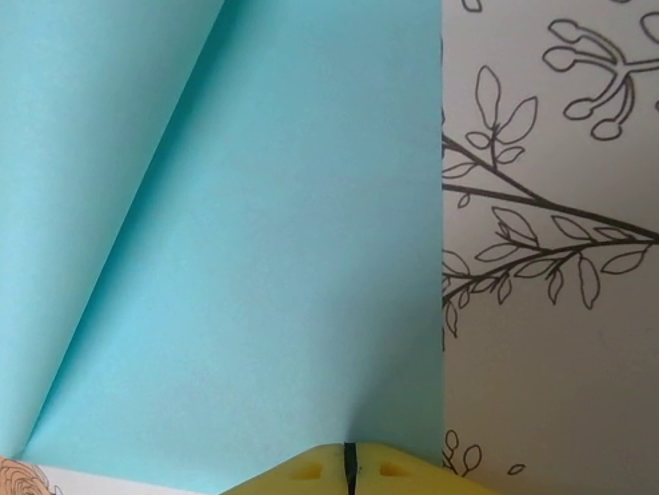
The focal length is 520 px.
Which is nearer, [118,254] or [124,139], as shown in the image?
[124,139]

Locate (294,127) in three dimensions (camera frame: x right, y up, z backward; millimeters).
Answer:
(-6, 19, -85)

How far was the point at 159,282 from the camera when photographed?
104mm

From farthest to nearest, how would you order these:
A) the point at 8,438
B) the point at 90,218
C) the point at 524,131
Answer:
the point at 8,438 > the point at 90,218 > the point at 524,131

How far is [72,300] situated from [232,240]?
1.43 inches

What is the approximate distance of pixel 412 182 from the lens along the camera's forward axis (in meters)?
0.077

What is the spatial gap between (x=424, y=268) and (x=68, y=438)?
0.105m

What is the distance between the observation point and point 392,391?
86mm

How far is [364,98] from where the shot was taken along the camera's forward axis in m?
0.078

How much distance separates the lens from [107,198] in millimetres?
90

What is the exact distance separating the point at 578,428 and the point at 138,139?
0.081m

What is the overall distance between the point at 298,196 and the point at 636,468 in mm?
65

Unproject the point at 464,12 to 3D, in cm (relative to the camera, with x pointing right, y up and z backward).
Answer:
(1.8, 3.1, -7.0)

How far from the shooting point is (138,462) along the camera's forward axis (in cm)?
12.0

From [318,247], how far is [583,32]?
48 mm

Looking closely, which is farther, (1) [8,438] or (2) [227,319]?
(1) [8,438]

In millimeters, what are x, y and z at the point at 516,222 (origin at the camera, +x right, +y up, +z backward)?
(26, 3, -72)

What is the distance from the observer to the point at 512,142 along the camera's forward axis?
0.229 feet

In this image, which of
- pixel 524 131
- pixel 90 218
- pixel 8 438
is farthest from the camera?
pixel 8 438

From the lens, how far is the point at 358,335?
87 millimetres

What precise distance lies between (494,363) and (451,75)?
4.2 centimetres

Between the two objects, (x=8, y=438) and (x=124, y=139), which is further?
(x=8, y=438)

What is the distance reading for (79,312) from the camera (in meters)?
0.109
